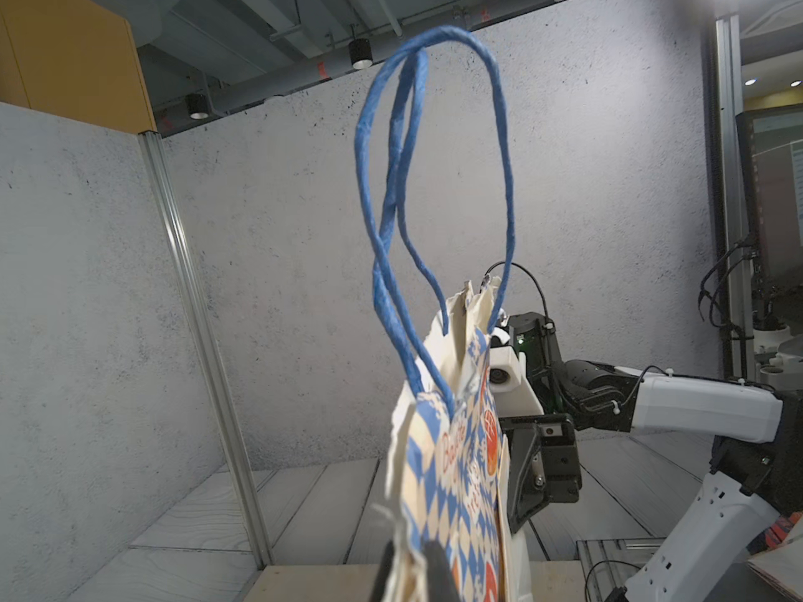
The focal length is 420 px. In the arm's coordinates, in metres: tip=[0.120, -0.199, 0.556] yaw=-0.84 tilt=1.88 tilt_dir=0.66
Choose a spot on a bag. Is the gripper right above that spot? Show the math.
Bag: pixel (446, 459)
Spot straight below the gripper: (401, 550)
Gap right in the image: about 0.015 m
Gap up in the image: about 0.031 m
Image right, in the arm's axes = (cos(yaw), sin(yaw)) = (cos(-0.84), sin(-0.84)) = (0.667, -0.745)
Image up, in the arm's axes = (-sin(yaw), cos(yaw)) = (0.745, 0.667)
Move = gap right * image right + gap up * image up = 0.015 * (0.667, -0.745) + 0.031 * (0.745, 0.667) = (0.033, 0.010) m
New position = tip + move = (0.120, -0.199) + (0.033, 0.010) = (0.153, -0.189) m
Length of the move = sqrt(0.033^2 + 0.010^2) = 0.034 m
Lined up (within 0.02 m)? 0.034 >= 0.02, so no
